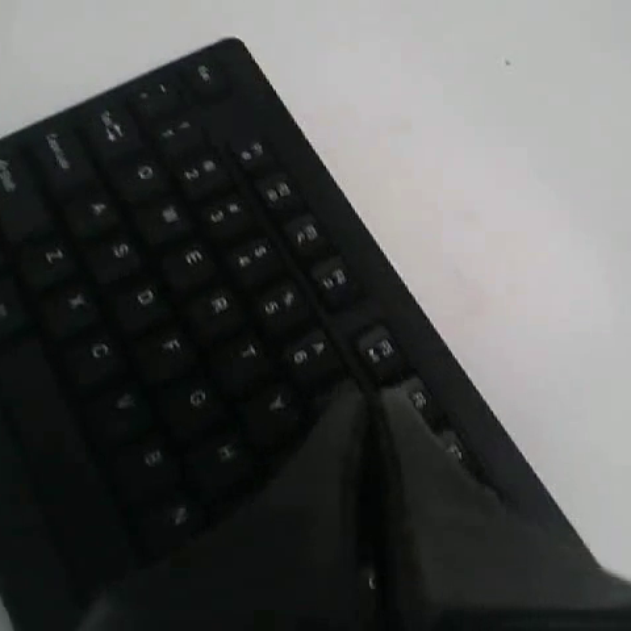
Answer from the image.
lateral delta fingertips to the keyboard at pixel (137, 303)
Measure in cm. left: 7.0 centimetres
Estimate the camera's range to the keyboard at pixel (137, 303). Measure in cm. 20.4 centimetres
